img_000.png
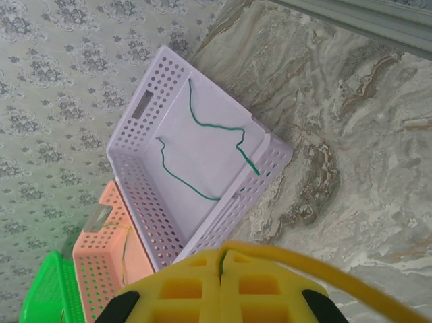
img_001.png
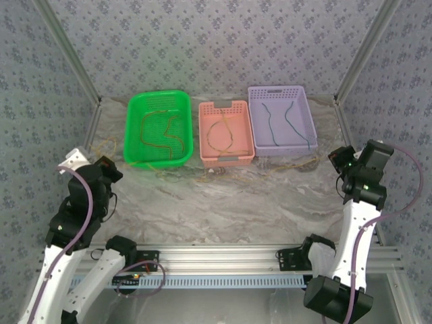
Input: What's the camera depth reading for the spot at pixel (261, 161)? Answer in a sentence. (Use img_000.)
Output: It's about 30.7 centimeters away.
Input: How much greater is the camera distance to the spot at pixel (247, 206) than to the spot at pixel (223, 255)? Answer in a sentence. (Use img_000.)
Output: The gap is 28.9 centimeters.
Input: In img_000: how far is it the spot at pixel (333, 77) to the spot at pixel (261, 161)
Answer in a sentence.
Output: That's roughly 15.2 centimeters.
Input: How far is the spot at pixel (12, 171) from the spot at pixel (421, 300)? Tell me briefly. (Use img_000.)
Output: roughly 70.2 centimeters
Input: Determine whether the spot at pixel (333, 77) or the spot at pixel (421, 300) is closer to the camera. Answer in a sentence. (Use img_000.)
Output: The nearer one is the spot at pixel (421, 300).
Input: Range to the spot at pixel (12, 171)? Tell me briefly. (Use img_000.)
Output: 55.2 centimeters, roughly.
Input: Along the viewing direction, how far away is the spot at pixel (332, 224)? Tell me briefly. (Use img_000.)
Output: 30.4 centimeters, roughly.
